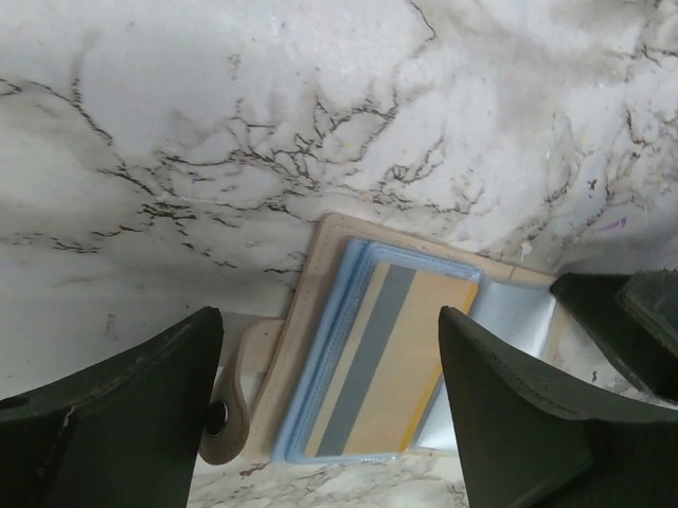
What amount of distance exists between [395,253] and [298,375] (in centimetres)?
5.9

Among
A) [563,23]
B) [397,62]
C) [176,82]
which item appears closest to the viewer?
[176,82]

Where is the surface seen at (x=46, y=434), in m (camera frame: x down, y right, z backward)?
(0.024, -0.039, -0.061)

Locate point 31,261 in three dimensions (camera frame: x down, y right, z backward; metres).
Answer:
(0.002, -0.084, -0.126)

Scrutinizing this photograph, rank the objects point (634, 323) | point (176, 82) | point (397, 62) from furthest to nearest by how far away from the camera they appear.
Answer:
point (634, 323) → point (397, 62) → point (176, 82)

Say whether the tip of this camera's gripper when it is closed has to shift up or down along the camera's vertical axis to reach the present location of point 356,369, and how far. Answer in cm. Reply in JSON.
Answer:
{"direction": "down", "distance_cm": 2.5}

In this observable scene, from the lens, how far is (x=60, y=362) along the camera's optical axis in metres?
0.14

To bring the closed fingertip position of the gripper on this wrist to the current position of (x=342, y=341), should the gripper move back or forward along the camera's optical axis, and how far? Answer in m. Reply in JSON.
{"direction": "forward", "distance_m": 0.022}

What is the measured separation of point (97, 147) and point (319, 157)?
0.06 meters

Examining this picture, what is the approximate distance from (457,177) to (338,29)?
72mm

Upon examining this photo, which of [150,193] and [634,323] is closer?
[150,193]

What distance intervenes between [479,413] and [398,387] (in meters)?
0.09

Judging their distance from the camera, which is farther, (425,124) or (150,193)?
(425,124)

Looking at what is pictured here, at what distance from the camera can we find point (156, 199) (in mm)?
134

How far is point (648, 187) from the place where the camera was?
239 mm

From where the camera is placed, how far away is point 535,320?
232 millimetres

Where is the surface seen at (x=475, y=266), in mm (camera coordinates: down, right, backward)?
(5, 59, -196)

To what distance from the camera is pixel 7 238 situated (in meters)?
0.12

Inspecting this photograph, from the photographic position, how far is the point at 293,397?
17.4cm

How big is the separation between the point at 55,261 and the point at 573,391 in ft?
0.43

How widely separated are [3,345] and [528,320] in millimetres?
215

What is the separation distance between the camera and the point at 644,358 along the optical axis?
0.733 feet

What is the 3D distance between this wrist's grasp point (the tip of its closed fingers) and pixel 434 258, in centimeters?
5.6

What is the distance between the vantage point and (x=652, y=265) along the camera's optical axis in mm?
268

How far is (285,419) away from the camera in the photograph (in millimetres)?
177

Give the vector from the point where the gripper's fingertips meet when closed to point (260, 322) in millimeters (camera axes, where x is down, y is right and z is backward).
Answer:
(4, -25, -15)

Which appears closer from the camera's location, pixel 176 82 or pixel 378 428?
pixel 176 82
